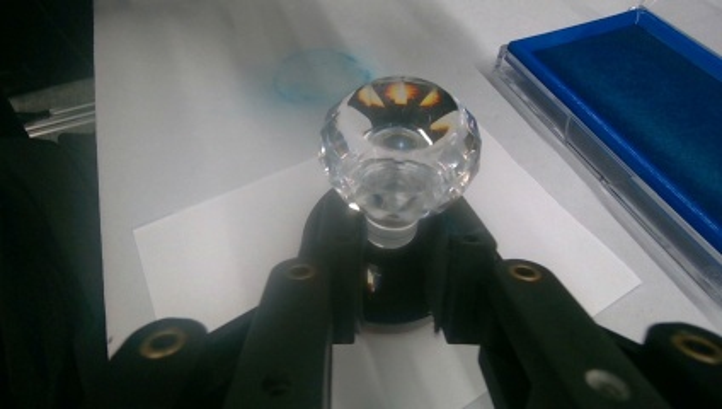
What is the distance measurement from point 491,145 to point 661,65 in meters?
0.09

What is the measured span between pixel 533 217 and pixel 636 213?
1.54 inches

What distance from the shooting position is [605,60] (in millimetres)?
171

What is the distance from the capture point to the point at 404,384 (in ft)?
0.35

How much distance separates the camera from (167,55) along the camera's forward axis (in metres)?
0.20

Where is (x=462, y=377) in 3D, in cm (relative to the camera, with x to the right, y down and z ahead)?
(3.0, 5.1, 10.9)

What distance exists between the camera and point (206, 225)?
13.7 cm

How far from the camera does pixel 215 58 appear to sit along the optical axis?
193 mm

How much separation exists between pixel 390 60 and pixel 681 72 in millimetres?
134

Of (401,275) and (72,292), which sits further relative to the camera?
(72,292)

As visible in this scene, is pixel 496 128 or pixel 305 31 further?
pixel 305 31

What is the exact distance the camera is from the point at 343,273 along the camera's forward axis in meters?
0.08

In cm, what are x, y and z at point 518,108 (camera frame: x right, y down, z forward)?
(7.5, -4.5, 17.4)

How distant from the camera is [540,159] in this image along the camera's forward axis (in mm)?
156

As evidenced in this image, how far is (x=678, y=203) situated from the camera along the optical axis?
0.13 m

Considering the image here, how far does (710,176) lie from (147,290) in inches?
8.01

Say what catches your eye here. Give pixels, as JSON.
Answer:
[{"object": "stamp", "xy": [397, 157]}]

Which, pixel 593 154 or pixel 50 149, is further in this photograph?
pixel 50 149
